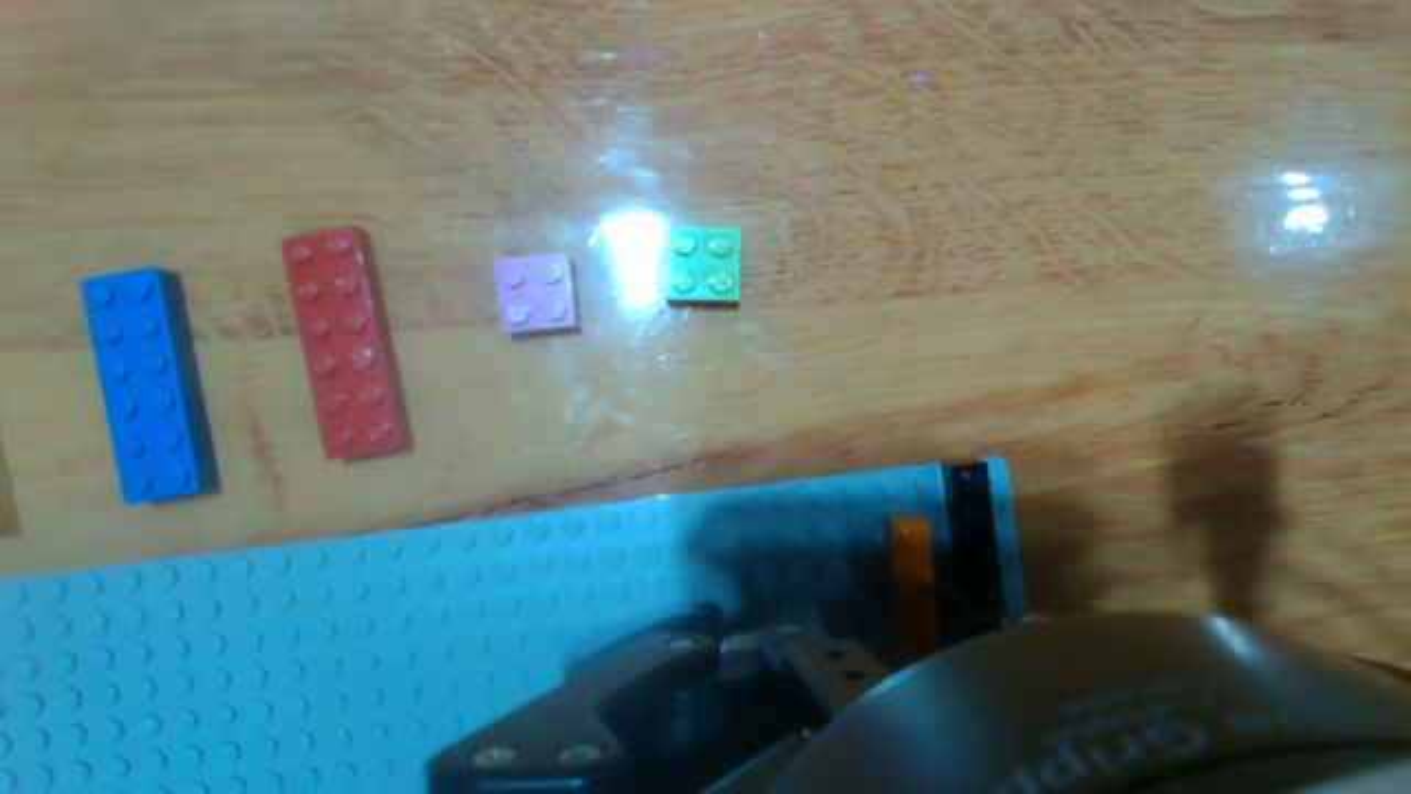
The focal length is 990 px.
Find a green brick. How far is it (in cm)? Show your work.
Location: (702, 256)
Opposite edges: (666, 264), (739, 264)
Size in the image = 739 − 666 = 73 px
Actual size ≈ 1.6 cm
Depth = focal length × actual size / size in the image = 990 × 1.6 / 73 = 21.7 cm
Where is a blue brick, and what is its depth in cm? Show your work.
Location: (135, 305)
Opposite edges: (129, 273), (172, 496)
Size in the image = √((172 − 129)² + (496 − 273)²) = 227 px
Actual size ≈ 4.7 cm
Depth = focal length × actual size / size in the image = 990 × 4.7 / 227 = 20.5 cm
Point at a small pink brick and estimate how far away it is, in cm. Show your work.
Location: (536, 290)
Opposite edges: (532, 257), (540, 332)
Size in the image = √((540 − 532)² + (332 − 257)²) = 75 px
Actual size ≈ 1.6 cm
Depth = focal length × actual size / size in the image = 990 × 1.6 / 75 = 21.1 cm
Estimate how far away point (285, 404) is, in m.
0.222
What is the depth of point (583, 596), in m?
0.218
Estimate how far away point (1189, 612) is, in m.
0.233
